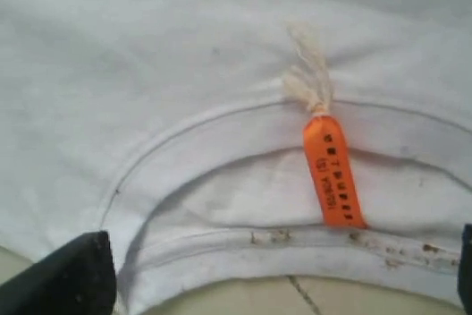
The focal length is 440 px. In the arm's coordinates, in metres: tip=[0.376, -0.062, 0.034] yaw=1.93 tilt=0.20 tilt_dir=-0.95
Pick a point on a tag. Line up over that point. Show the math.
Tag: at (333, 172)
Spot straight below the gripper: (308, 182)
Gap right in the picture ≈ 0.010 m
Gap up in the picture ≈ 0.011 m
Picture right, in the arm's axes = (cos(yaw), sin(yaw)) = (cos(1.93), sin(1.93)) = (-0.352, 0.936)
Picture up, in the arm's axes = (-sin(yaw), cos(yaw)) = (-0.936, -0.352)
Move = gap right × picture right + gap up × picture up = 0.010 × (-0.352, 0.936) + 0.011 × (-0.936, -0.352) = (-0.014, 0.005) m
New position = tip + move = (0.376, -0.062) + (-0.014, 0.005) = (0.362, -0.057) m
Length of the move = √((-0.014)² + 0.005²) = 0.015 m
Lined up already (within 0.02 m)? 0.015 < 0.02, so yes
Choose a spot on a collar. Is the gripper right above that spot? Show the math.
Collar: at (265, 262)
Spot straight below the gripper: (308, 182)
Gap right in the picture ≈ -0.016 m
Gap up in the picture ≈ -0.038 m
Picture right, in the arm's axes = (cos(yaw), sin(yaw)) = (cos(1.93), sin(1.93)) = (-0.352, 0.936)
Picture up, in the arm's axes = (-sin(yaw), cos(yaw)) = (-0.936, -0.352)
Move = gap right × picture right + gap up × picture up = -0.016 × (-0.352, 0.936) + (-0.038) × (-0.936, -0.352) = (0.041, -0.002) m
New position = tip + move = (0.376, -0.062) + (0.041, -0.002) = (0.417, -0.064) m
Length of the move = √(0.041² + (-0.002)²) = 0.041 m
Lined up (within 0.02 m)? 0.041 ≥ 0.02, so no
